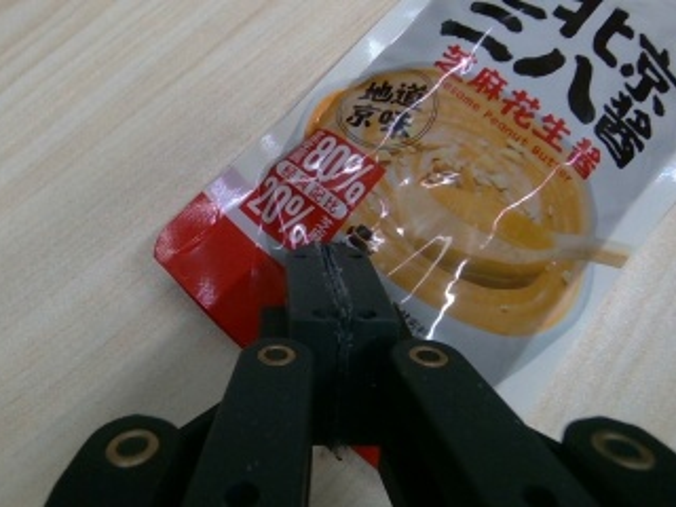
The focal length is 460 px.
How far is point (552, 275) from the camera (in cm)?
11.0
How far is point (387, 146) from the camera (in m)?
0.111
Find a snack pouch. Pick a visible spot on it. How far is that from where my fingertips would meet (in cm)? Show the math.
Where the fingertips would meet: at (322, 284), depth ≈ 11.4 cm
Snack pouch: at (480, 153), depth ≈ 10.9 cm
Forward = object depth - fingertip depth = 10.9 - 11.4 = -0.5 cm
Right of the fingertips ≈ 3.7 cm
Down from the fingertips ≈ -3.1 cm
Total distance = √(forward² + right² + down²) = √((-0.5)² + 3.7² + (-3.1)²) = 4.9 cm
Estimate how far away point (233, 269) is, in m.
0.116
